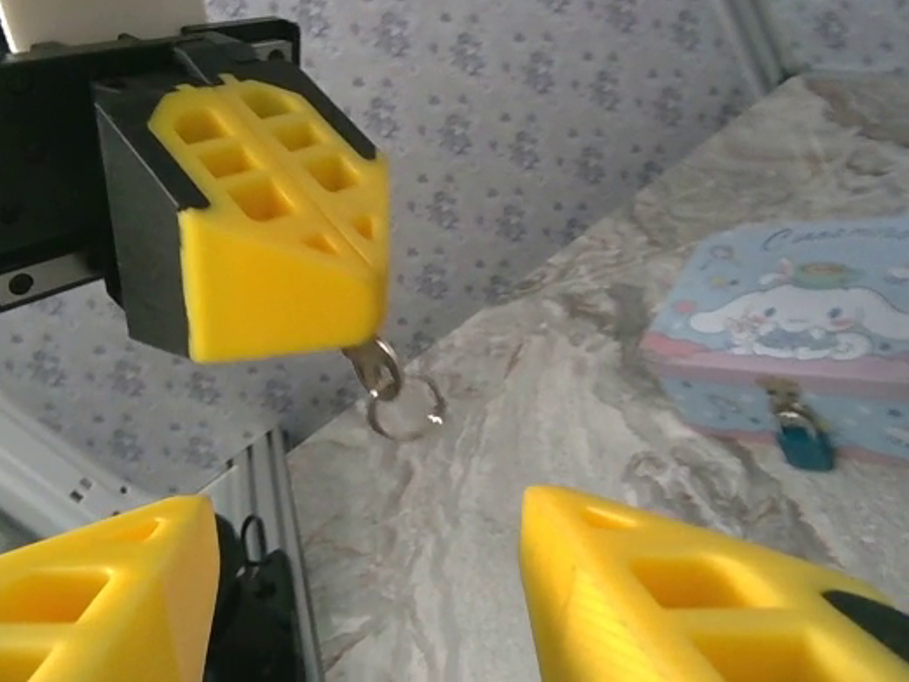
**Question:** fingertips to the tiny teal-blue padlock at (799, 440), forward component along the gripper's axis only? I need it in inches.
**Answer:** 9.4 inches

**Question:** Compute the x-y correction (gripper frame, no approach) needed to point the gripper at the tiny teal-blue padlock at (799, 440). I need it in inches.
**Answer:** Right by 10.0 inches, down by 7.3 inches

